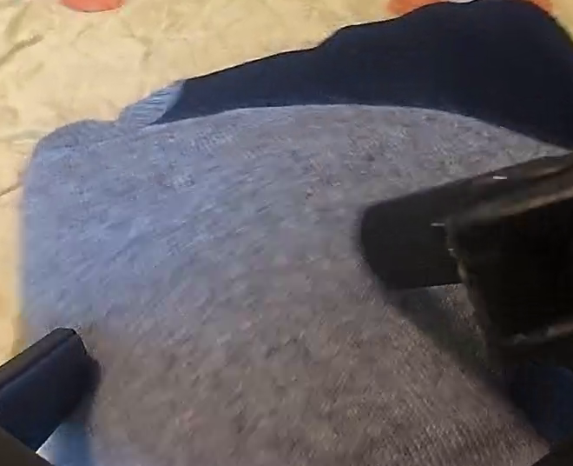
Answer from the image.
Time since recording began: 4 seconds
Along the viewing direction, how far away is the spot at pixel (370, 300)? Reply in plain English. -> The estimated depth of the spot at pixel (370, 300) from the camera is 13.4 cm.
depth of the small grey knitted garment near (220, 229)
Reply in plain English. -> The small grey knitted garment near (220, 229) appears at a camera distance of 15.7 cm.
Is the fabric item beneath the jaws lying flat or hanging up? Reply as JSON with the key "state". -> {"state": "lying flat"}
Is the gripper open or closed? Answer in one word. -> Open
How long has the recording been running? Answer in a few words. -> 4 seconds
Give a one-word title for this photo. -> Knitwear
